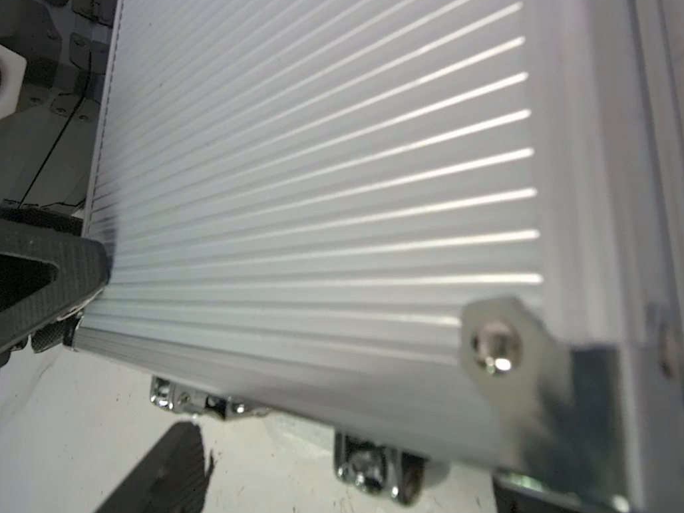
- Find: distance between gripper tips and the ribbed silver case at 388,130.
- Roughly 0.064m.
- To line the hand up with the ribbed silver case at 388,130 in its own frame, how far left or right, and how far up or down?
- 0.007m right and 0.062m up.
